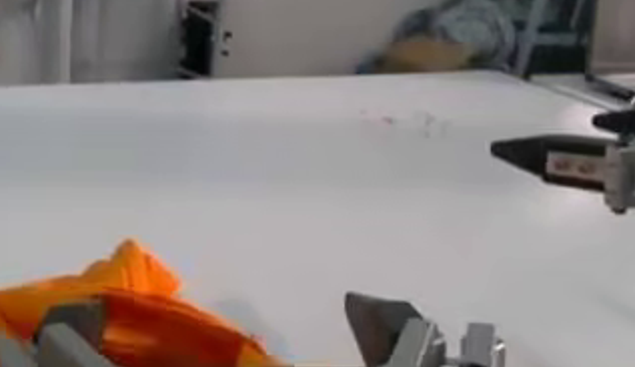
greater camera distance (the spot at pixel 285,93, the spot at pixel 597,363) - the spot at pixel 285,93
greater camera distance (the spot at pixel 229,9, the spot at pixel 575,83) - the spot at pixel 229,9
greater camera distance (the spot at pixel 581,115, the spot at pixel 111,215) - the spot at pixel 581,115
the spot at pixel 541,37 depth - 270.8 centimetres
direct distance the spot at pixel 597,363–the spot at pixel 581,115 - 54.4 centimetres
